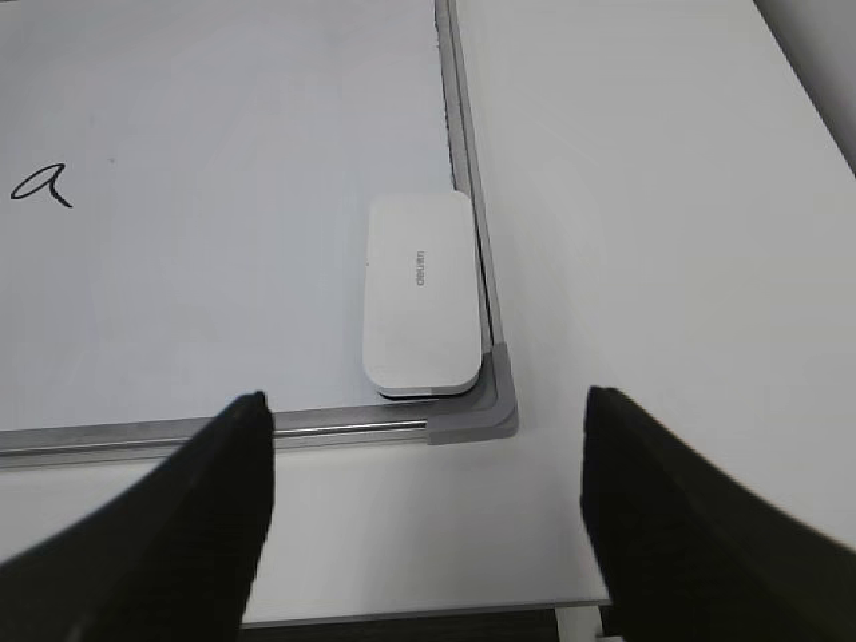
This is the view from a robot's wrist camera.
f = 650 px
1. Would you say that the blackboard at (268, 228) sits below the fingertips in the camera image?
No.
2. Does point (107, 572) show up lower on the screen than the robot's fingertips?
Yes.
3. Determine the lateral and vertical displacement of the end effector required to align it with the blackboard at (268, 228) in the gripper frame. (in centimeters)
9 cm to the left, 6 cm down.
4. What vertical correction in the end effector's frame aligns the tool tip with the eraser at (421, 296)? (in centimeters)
7 cm down.
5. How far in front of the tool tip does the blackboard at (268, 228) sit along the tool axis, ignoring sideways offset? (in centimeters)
Around 30 cm.
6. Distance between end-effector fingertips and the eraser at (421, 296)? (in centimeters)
Around 23 cm.
